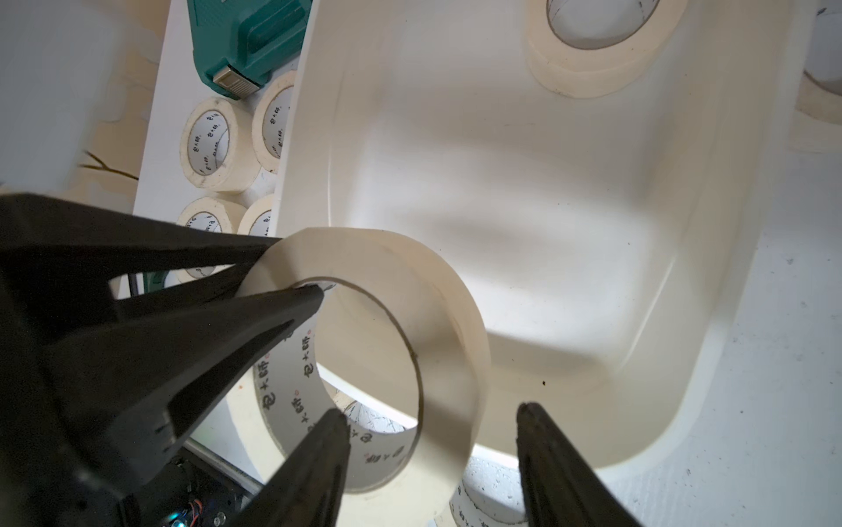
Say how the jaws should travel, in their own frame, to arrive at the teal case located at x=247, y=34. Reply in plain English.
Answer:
The hand-frame displacement from the fingertips to the teal case located at x=247, y=34 is 8.5 in to the left, 6.1 in up and 14.2 in forward.
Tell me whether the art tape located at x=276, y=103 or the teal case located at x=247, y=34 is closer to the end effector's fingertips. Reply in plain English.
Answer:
Between the teal case located at x=247, y=34 and the art tape located at x=276, y=103, the end-of-arm tool is nearest to the art tape.
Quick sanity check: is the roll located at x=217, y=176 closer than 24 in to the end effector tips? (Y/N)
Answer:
Y.
